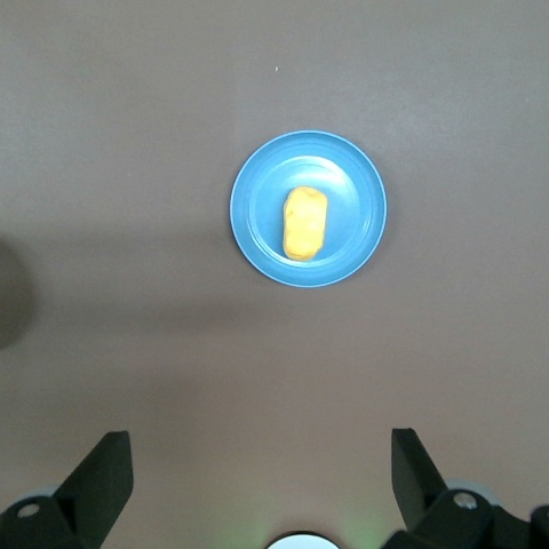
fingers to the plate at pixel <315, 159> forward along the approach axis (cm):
41.8
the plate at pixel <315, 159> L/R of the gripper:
right
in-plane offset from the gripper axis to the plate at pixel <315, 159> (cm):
right 4.6 and up 16.0
